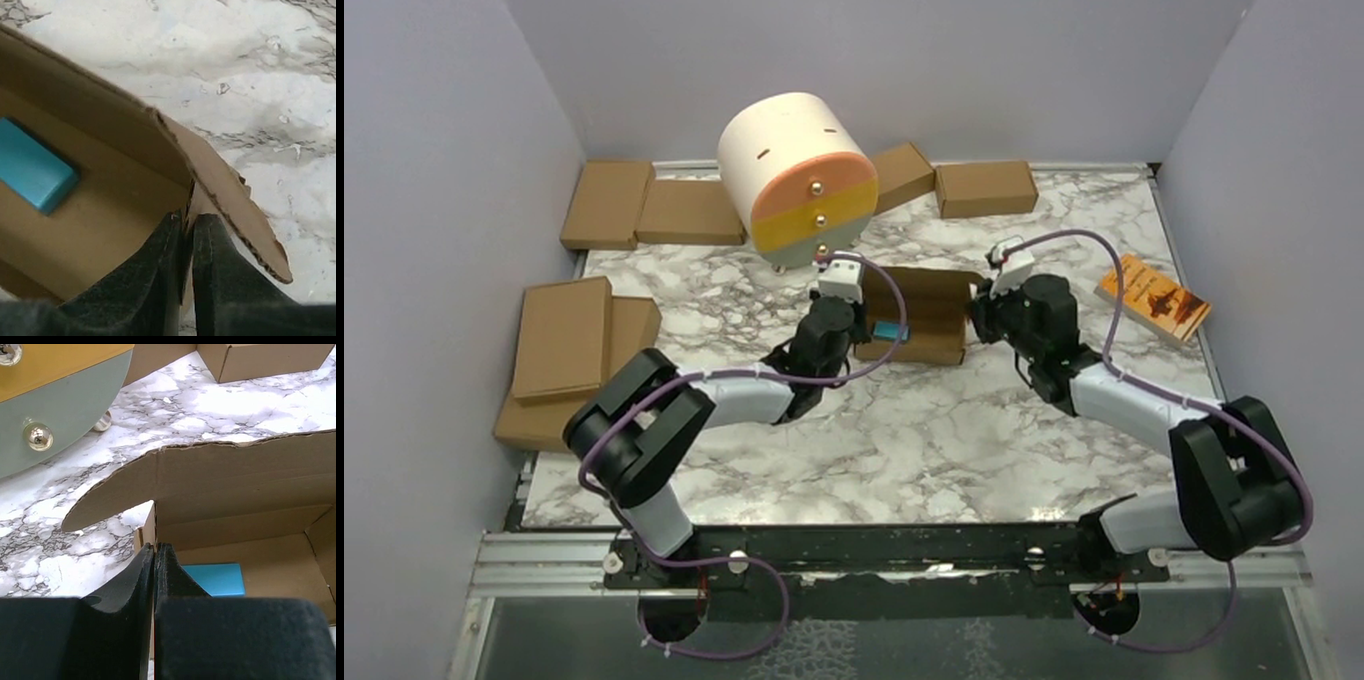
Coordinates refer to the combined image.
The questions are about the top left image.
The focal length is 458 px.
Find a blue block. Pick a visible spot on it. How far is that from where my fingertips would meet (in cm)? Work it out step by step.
Where the fingertips would meet: pixel (189, 221), depth ~ 14.9 cm
Blue block: pixel (22, 165), depth ~ 24.9 cm
Ahead = object depth - fingertip depth = 24.9 - 14.9 = 10.0 cm
Right of the fingertips ~ -9.6 cm
Down from the fingertips ~ -1.8 cm
Straight-line distance = sqrt(ahead**2 + right**2 + down**2) = sqrt(10.0**2 + (-9.6)**2 + (-1.8)**2) = 14.0 cm
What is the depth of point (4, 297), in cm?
24.6
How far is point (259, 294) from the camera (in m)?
0.081
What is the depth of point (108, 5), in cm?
30.4
